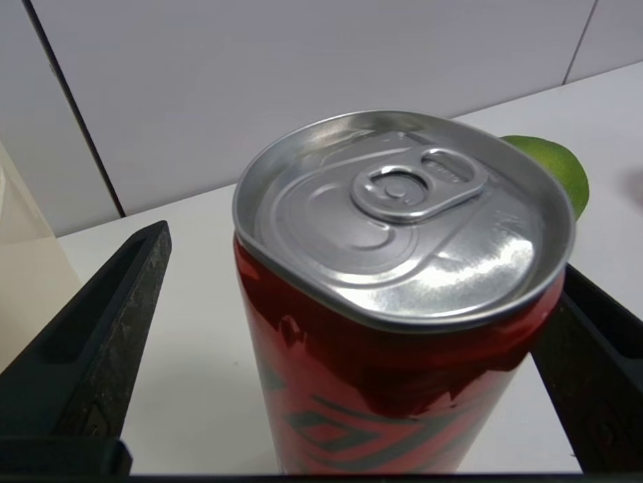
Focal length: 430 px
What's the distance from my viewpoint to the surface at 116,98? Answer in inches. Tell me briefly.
About 9.8 inches from the camera.
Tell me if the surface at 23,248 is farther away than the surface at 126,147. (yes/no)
No.
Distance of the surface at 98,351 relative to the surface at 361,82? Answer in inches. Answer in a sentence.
I'd say 11.4 inches.
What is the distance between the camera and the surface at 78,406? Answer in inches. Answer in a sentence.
That's 2.6 inches.
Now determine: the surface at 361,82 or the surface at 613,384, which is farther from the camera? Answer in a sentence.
The surface at 361,82 is deeper.
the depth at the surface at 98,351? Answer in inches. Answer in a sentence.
I'd estimate 2.9 inches.
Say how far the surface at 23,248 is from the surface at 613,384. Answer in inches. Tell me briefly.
Best guess: 8.0 inches.
